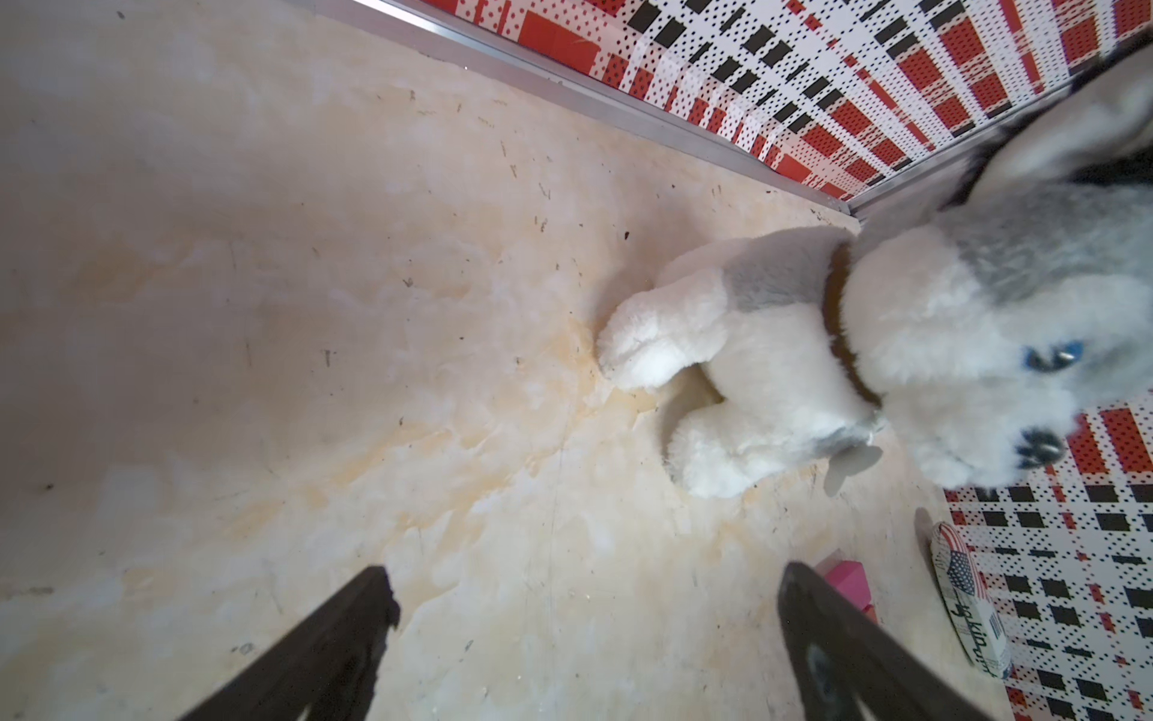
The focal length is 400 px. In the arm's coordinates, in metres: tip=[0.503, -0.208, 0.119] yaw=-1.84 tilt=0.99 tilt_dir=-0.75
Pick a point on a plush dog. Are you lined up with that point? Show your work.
Plush dog: pixel (962, 326)
Going straight down, the gripper lands at: (445, 558)
Error right in the picture ≈ 0.114 m
Error up in the picture ≈ 0.070 m
Picture right, in the arm's axes = (cos(yaw), sin(yaw)) = (cos(-1.84), sin(-1.84)) = (-0.266, -0.964)
Picture up, in the arm's axes = (-sin(yaw), cos(yaw)) = (0.964, -0.266)
Move = error right × picture right + error up × picture up = 0.114 × (-0.266, -0.964) + 0.070 × (0.964, -0.266) = (0.037, -0.129) m
Target = tip + move = (0.503, -0.208) + (0.037, -0.129) = (0.540, -0.337) m
Distance to move = √(0.037² + (-0.129)²) = 0.134 m
Lined up (within 0.02 m)? 0.134 ≥ 0.02, so no
